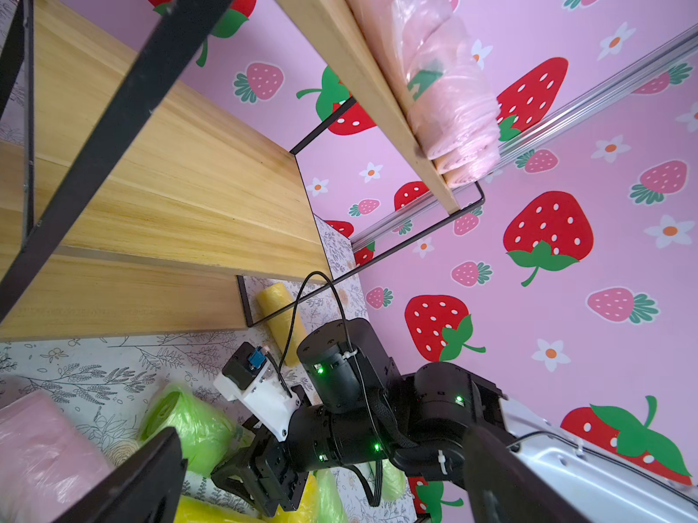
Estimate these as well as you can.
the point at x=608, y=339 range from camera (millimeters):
594
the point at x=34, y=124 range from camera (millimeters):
164
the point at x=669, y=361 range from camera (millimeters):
543
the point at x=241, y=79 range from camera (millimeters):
524
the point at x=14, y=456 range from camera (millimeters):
202
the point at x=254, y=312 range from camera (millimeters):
473
